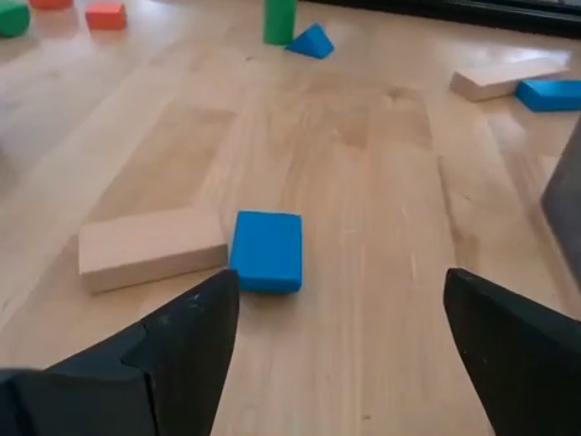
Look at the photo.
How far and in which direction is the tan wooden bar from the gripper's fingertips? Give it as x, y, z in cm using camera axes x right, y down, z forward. (-7.4, -0.9, 6.0)
